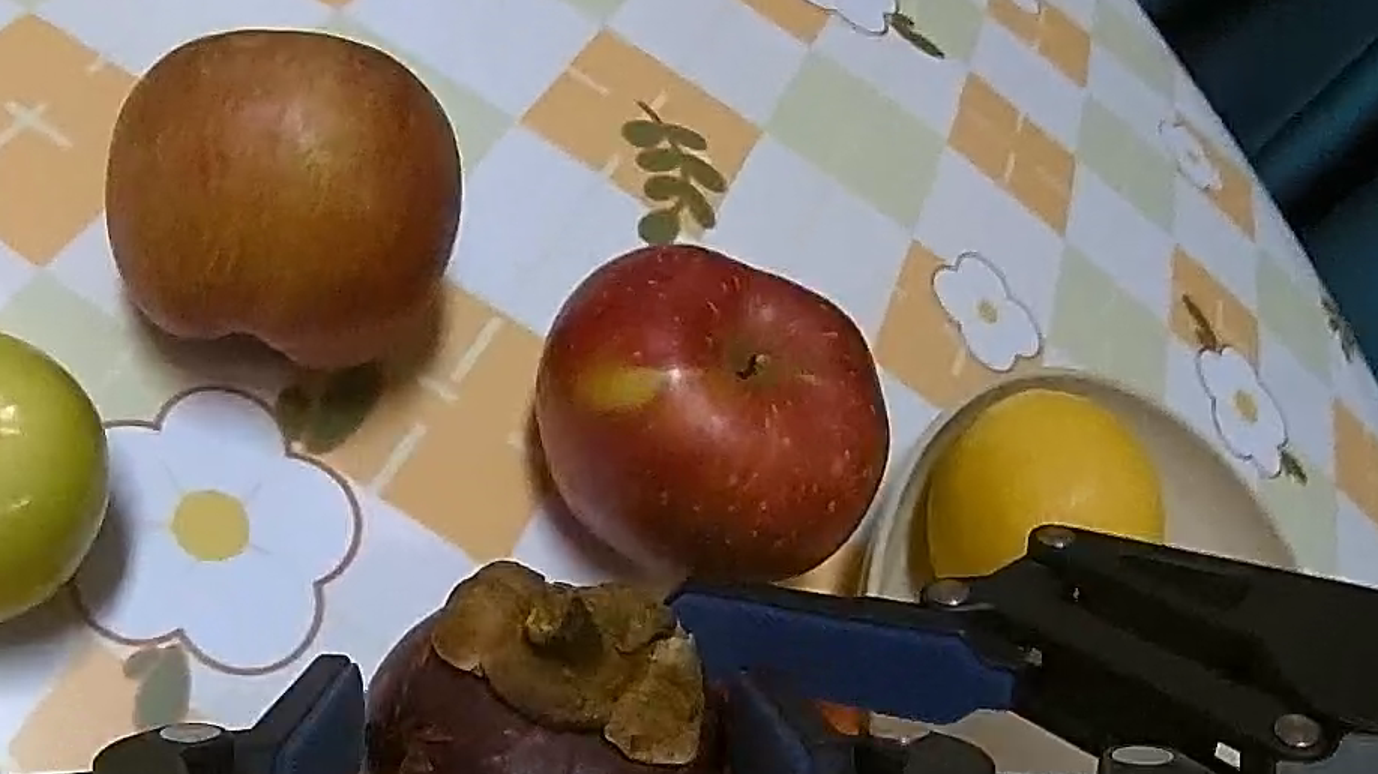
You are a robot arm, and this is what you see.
### If something is placed just left of the lemon at (1041, 455) in the picture, is it on the side of the lemon at (1041, 455) that faces the brown fruit at (281, 185)?
Yes.

### Counting items across the picture from one side, which side, left or right, should you count from for the brown fruit at (281, 185) to be counted after the lemon at (1041, 455)?
Right.

